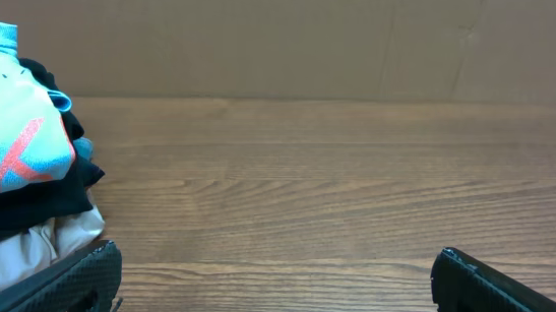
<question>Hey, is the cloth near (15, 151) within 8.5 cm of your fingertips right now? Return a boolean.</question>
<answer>False</answer>
